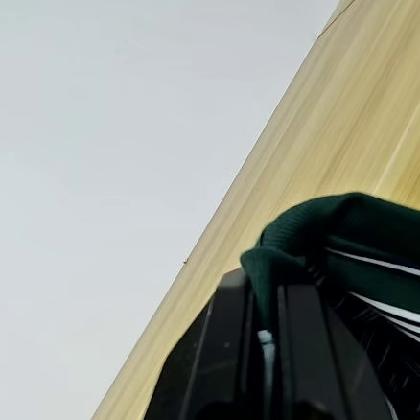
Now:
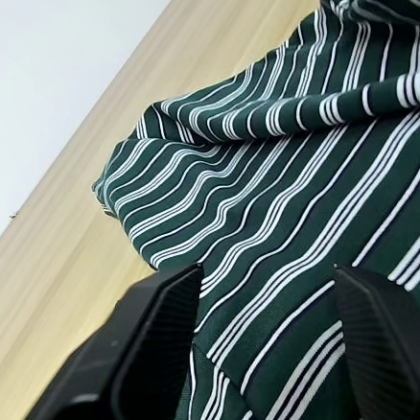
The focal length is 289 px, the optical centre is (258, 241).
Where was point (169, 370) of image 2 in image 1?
on the gripper
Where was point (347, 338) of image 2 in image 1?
on the gripper
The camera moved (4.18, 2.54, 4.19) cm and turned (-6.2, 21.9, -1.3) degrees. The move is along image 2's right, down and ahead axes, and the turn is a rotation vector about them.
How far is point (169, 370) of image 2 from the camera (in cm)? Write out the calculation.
Match in image 1: it moves with the camera, so can't triangulate
Estimated depth ≈ 7.2 cm
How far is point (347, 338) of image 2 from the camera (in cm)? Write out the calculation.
Match in image 1: it moves with the camera, so can't triangulate
Estimated depth ≈ 8.4 cm
